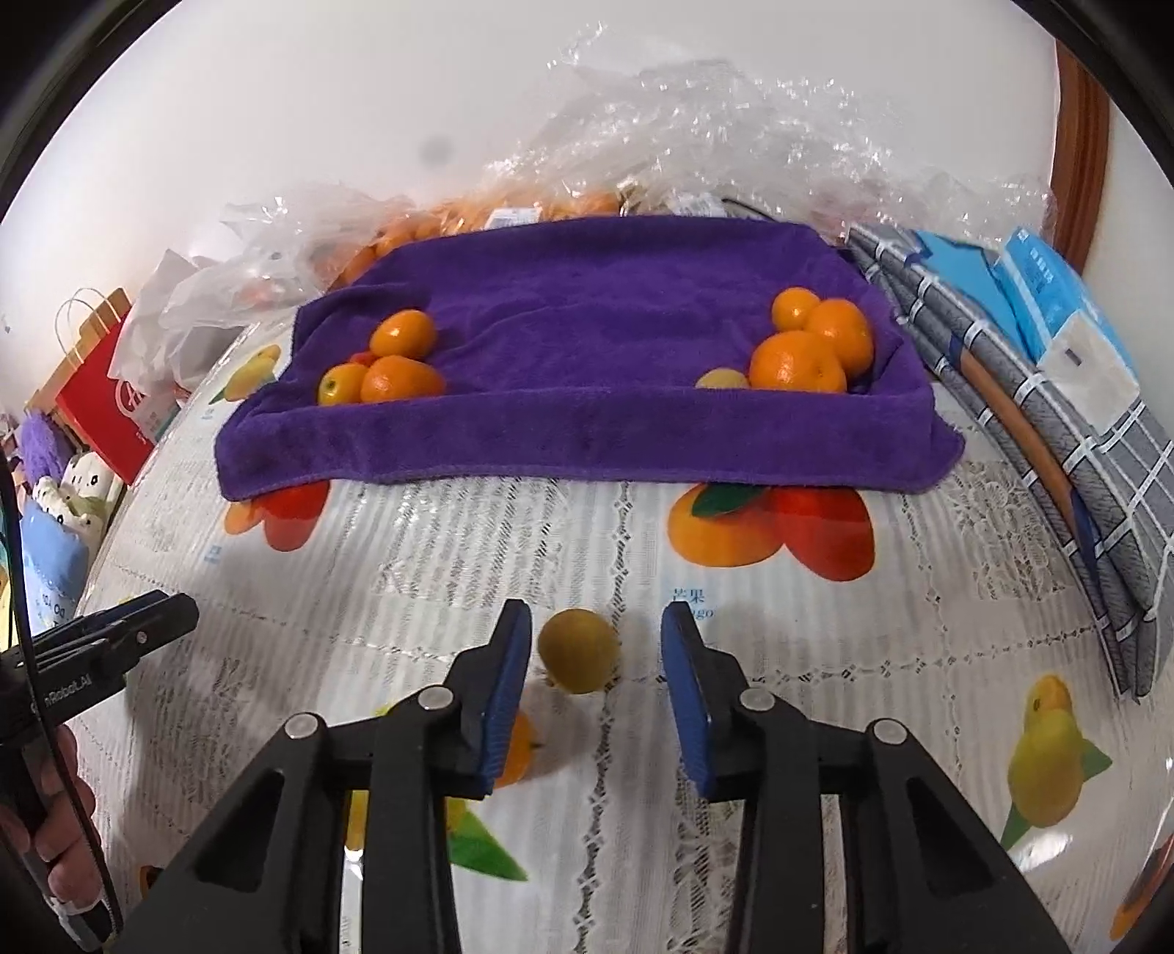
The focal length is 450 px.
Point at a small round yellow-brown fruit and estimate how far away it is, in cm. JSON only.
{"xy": [577, 641], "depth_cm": 12.7}
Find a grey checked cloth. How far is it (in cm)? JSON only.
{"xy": [943, 316], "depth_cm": 18.1}
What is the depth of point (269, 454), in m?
0.188
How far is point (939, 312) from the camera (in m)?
0.183
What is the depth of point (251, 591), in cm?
16.7
